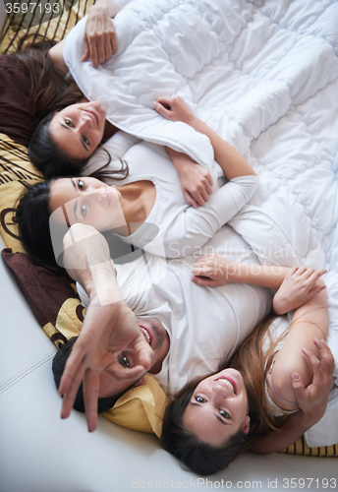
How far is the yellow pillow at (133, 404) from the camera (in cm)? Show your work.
Edges: (107, 419), (154, 377)
True span ≈ 12.8 cm
Span in the image = sqrt((154 - 107)^2 + (419 - 377)^2) = 63 px
Focal length ≈ 360 px
Depth = focal length * true span / span in the image = 360 * 12.8 / 63 = 73.1 cm
